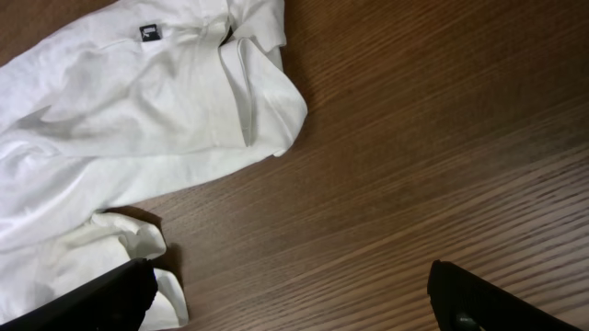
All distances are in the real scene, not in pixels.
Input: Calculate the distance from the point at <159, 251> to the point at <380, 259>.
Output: 0.209 m
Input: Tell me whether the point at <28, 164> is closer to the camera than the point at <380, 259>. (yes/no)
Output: no
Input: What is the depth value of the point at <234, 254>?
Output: 0.276 m
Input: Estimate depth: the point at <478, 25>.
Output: 0.212 m
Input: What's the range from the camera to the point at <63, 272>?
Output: 0.322 m
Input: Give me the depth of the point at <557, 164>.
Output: 0.212 m
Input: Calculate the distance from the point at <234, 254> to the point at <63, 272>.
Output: 0.205 m
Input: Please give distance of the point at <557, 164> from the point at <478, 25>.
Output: 0.115 m
